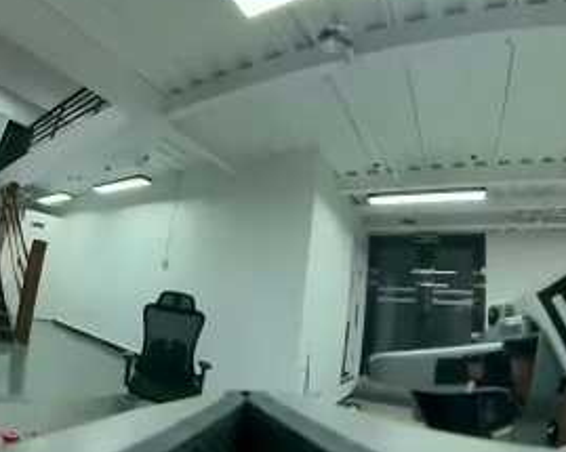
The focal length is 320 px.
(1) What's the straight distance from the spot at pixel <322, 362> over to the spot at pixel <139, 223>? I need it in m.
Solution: 3.127
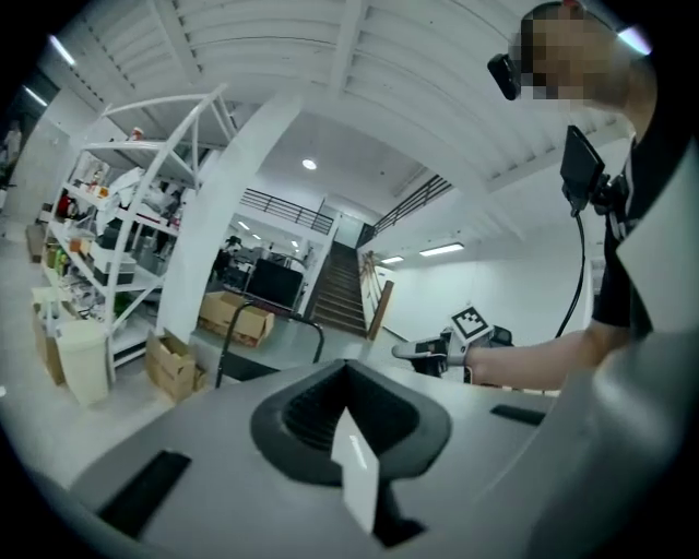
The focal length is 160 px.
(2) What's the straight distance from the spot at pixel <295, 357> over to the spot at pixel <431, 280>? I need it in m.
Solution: 3.730
